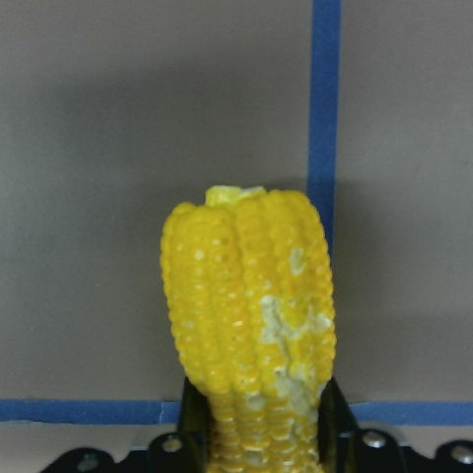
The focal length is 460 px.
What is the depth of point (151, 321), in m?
0.172
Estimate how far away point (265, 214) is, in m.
0.132
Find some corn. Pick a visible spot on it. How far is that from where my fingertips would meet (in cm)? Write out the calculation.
Where the fingertips would meet: at (258, 402), depth ≈ 16.0 cm
Corn: at (245, 263), depth ≈ 12.8 cm
Ahead = object depth - fingertip depth = 12.8 - 16.0 = -3.2 cm
Right of the fingertips ≈ -0.6 cm
Down from the fingertips ≈ -5.0 cm
Distance = sqrt(ahead^2 + right^2 + down^2) = sqrt((-3.2)^2 + (-0.6)^2 + (-5.0)^2) = 6.0 cm
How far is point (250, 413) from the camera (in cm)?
13.4
